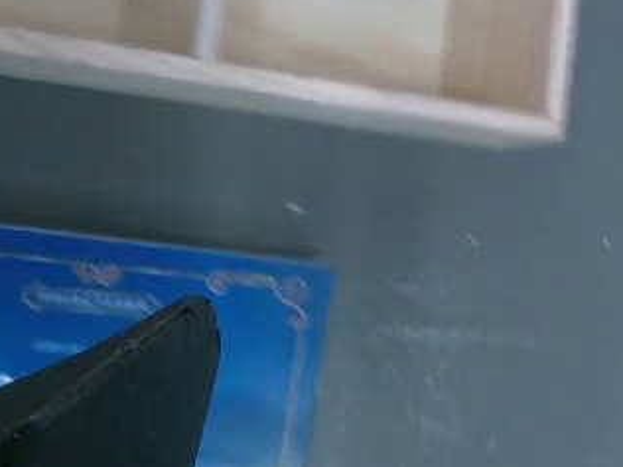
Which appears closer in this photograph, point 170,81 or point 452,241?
point 170,81

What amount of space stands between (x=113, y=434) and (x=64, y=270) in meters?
0.148

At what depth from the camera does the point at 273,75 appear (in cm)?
21.9

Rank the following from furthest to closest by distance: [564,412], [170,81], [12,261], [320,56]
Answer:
1. [564,412]
2. [320,56]
3. [12,261]
4. [170,81]

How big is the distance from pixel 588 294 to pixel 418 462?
0.095 metres

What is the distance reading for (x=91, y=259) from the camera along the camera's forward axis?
0.250 metres

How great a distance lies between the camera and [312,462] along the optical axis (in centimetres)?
27.9

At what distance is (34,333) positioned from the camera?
0.247 m

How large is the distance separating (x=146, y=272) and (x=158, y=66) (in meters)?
0.071

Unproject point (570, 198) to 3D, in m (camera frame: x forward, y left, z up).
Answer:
(0.299, -0.104, 0.014)

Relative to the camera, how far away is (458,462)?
0.292 metres

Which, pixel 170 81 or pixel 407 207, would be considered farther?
pixel 407 207

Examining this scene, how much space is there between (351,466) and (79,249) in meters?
0.121

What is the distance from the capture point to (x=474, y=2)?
0.909ft

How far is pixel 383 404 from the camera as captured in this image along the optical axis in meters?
0.284

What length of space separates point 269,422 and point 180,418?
0.135 m

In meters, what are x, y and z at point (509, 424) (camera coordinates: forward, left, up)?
(0.296, -0.078, -0.075)

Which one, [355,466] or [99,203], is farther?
[355,466]

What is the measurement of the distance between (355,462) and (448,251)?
8.4 cm

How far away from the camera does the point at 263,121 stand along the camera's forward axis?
10.59 inches

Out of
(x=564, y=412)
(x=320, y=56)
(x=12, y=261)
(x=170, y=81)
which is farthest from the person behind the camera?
(x=564, y=412)

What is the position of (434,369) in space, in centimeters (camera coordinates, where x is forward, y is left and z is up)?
(28.8, -4.7, -5.1)

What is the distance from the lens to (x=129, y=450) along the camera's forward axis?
11.5cm
